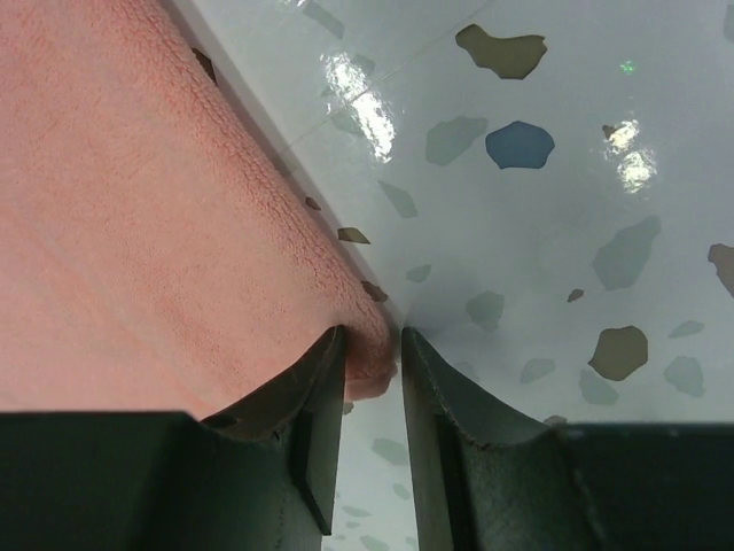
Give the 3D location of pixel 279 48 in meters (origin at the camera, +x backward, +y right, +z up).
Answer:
(-0.111, -0.024, 0.058)

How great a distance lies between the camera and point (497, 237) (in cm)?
12.4

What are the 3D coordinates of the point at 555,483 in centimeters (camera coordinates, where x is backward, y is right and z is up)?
(-3.3, 1.3, -1.5)

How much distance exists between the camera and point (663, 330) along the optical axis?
12.7 cm

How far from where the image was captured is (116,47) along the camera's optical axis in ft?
0.372

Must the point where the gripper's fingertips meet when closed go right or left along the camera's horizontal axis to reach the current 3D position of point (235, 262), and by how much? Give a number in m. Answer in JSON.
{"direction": "left", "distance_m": 0.043}

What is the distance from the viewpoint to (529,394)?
0.152m

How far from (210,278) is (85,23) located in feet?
0.246

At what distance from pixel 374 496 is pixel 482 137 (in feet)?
0.554

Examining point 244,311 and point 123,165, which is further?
point 244,311

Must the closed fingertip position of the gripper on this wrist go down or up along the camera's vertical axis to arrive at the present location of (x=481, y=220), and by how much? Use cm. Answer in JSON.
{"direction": "up", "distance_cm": 3.5}

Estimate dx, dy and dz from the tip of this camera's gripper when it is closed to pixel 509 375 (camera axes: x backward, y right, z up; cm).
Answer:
(0.0, 4.6, -1.3)

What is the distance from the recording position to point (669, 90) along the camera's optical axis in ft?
0.314

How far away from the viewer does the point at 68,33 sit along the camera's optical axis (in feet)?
0.373

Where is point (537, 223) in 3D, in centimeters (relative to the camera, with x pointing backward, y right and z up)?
(-11.9, 4.3, 1.6)

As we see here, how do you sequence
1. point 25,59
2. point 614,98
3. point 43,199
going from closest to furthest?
point 614,98 < point 25,59 < point 43,199

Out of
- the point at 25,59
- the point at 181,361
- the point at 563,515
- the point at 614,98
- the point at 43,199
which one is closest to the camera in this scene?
the point at 563,515

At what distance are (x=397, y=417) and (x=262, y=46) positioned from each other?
0.133 m

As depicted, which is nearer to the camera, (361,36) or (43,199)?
(361,36)

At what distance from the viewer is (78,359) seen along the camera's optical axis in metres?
0.189

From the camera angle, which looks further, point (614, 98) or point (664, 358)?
point (664, 358)

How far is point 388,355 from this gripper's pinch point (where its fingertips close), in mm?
9

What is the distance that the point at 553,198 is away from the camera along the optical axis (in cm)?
11.4

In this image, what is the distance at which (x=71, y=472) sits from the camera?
0.031 metres

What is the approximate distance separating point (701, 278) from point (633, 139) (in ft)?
0.141

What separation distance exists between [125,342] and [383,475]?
0.120 metres

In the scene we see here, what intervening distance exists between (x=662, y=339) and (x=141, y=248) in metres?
0.162
